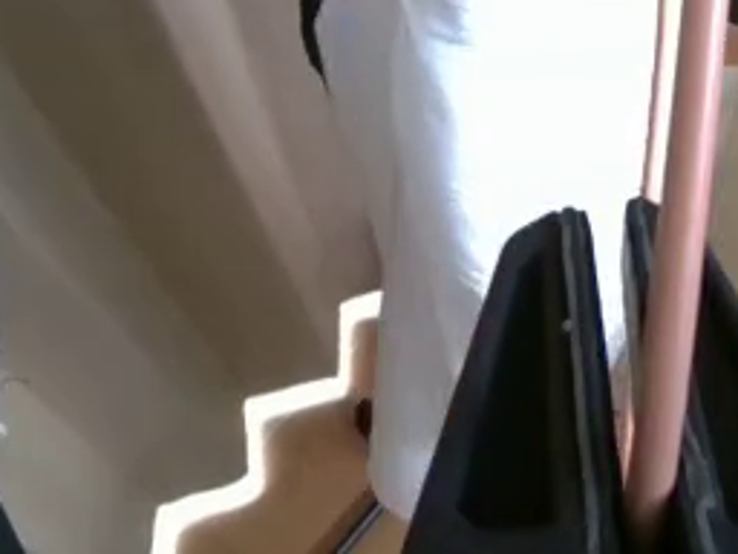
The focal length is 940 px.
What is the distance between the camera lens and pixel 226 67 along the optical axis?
0.96 metres

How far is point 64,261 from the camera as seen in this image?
92.5cm

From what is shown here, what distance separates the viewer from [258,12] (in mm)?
953

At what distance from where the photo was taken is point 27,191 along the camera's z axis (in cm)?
85.7

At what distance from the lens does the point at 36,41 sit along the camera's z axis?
2.624ft

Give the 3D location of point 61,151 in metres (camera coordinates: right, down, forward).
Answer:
(-0.267, -0.111, 0.890)

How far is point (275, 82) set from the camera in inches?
40.42

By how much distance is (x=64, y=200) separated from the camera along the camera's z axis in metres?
0.91

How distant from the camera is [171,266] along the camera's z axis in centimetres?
108.0

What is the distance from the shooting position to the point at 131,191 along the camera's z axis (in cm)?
96.9

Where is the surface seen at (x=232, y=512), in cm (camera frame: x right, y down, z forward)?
(-18.4, 32.9, 134.7)
